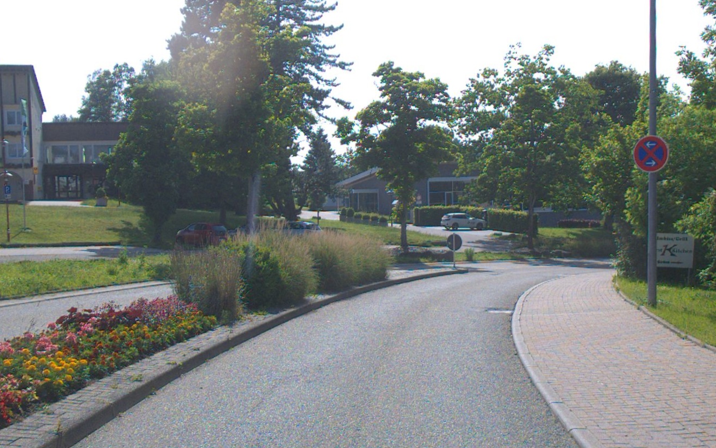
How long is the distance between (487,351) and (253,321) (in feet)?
12.1

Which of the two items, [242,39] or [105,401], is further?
[242,39]

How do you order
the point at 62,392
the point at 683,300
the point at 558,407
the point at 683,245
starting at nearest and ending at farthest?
1. the point at 62,392
2. the point at 558,407
3. the point at 683,300
4. the point at 683,245

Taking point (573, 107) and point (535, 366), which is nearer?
point (535, 366)

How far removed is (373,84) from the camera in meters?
45.1

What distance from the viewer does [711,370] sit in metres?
8.78

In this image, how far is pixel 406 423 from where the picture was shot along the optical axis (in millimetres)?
6863

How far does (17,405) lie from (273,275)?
8.52 m

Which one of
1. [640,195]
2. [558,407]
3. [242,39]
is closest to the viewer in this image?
[558,407]

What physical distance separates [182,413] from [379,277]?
16295 millimetres

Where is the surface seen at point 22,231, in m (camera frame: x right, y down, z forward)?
(-18.99, 0.42, 49.83)

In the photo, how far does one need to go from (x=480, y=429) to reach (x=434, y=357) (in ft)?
12.3

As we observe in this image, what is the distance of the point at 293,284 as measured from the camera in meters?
15.6

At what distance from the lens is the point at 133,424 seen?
22.3 feet

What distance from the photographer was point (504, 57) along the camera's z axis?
77.3 m

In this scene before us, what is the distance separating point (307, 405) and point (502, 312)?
9.35 m

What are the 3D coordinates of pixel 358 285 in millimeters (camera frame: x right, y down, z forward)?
(17, 1390, 21108)

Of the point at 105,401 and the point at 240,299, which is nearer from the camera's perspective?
the point at 105,401

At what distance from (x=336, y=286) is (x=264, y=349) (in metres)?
8.21

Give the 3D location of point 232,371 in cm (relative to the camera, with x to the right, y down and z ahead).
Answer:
(-131, 148, 928)

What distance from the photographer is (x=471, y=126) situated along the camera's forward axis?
73.1 metres

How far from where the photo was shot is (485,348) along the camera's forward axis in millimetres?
11057

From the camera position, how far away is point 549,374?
30.0 feet
